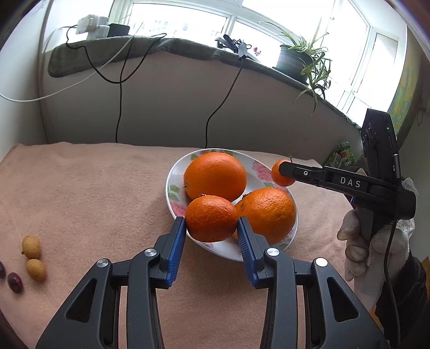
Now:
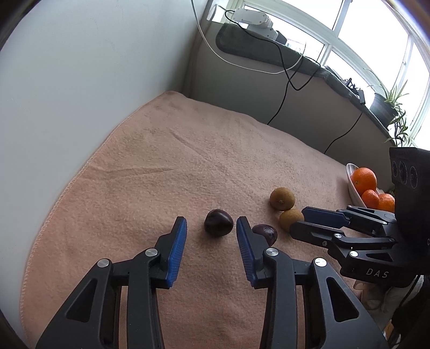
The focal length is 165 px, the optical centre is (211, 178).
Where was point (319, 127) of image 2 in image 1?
[183, 110]
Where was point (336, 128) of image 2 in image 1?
[211, 103]
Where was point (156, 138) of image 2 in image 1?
out of view
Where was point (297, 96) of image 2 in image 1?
[137, 86]
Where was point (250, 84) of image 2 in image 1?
[86, 98]
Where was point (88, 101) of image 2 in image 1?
out of view
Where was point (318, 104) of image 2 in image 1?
[168, 83]
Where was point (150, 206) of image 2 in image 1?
out of view
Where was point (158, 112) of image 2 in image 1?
out of view
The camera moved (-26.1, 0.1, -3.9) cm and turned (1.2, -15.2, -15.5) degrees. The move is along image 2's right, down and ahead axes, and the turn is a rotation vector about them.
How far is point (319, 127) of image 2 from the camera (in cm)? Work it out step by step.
Same point in image 1: (183, 110)
Lens distortion: too large to triangulate
Estimated depth ≈ 42.0 cm
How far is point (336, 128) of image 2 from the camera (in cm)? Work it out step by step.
Same point in image 1: (211, 103)
Lens distortion: too large to triangulate
Estimated depth ≈ 40.7 cm
